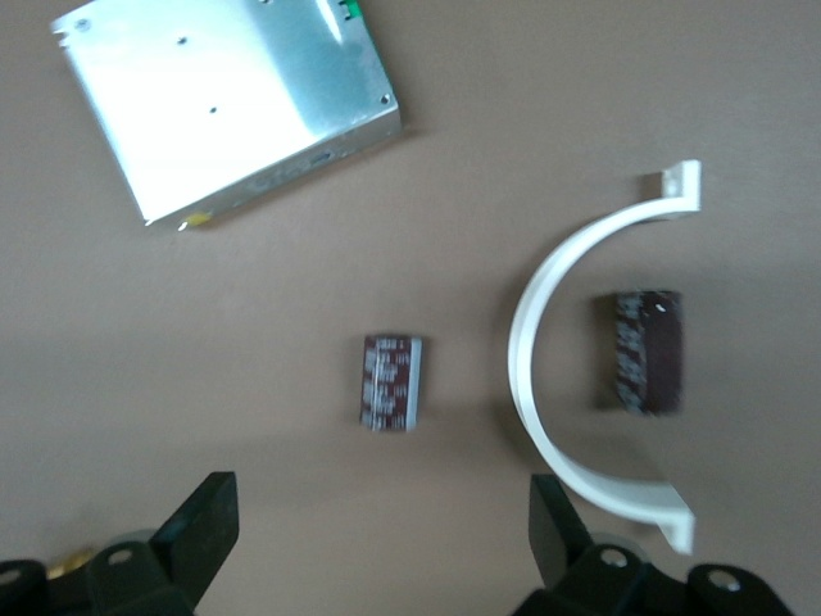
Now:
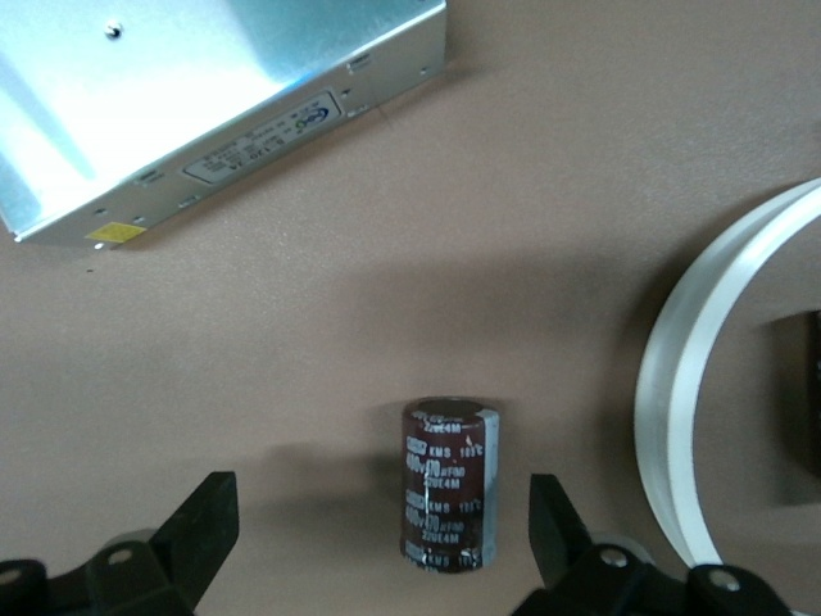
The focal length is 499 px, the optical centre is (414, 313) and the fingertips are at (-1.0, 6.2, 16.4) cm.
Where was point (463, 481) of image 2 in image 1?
[396, 377]
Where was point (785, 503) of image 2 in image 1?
[598, 410]
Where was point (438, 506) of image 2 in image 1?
[381, 391]
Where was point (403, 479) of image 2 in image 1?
[363, 376]
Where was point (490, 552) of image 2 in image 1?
[412, 424]
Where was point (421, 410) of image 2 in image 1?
[375, 335]
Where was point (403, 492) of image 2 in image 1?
[362, 384]
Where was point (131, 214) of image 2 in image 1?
[207, 209]
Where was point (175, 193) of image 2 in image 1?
[234, 197]
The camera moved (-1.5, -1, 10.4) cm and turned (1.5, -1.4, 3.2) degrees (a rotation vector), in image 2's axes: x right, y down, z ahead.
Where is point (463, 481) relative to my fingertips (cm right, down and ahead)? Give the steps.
Same point in image 1: (396, 377)
Lens distortion: small
Without the rotation = (396, 377) rotated by (-1.5, 1.4, -3.2) degrees = (412, 391)
Disparity in y = 391 - 481 = -90 px
Pixels from centre = 391 - 313 = 78 px
Depth = (focal length · move down - pixels from centre · move ahead) / disparity = (499 · (-1) - 78 · 10.4) / (-90) = (-499 - 811.2) / (-90) = -1310.2 / (-90) = 14.6 cm
Right of the camera = (x - centre x) · depth / focal length = (463 - 414) · 14.6 / 499 = 1.4 cm
Down from the camera = (y - centre y) · depth / focal length = (481 - 313) · 14.6 / 499 = 4.9 cm
Offset = (right, down, depth) - fingertips = (1.4, 4.9, 14.6) - (-1.0, 6.2, 16.4) = (2.4, -1.3, -1.8) cm
Between the fingers? maybe
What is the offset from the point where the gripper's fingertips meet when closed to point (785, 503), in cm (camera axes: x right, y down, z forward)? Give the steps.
Same point in image 1: (598, 410)
Lens distortion: small
Without the rotation = (598, 410) rotated by (-1.5, 1.4, -3.2) degrees = (619, 414)
Disparity in x = 619 - 785 = -166 px
Pixels from centre = 619 - 414 = 205 px
Depth = (focal length · move right - pixels from centre · move ahead) / disparity = (499 · (-1.5) - 205 · 10.4) / (-166) = (-748.5 - 2132) / (-166) = -2880.5 / (-166) = 17.4 cm
Right of the camera ≈ 13.1 cm
Down from the camera ≈ 6.7 cm
Offset = (right, down, depth) - fingertips = (13.1, 6.7, 17.4) - (-1.0, 6.2, 16.4) = (14.1, 0.5, 1.0) cm
Between the fingers? no
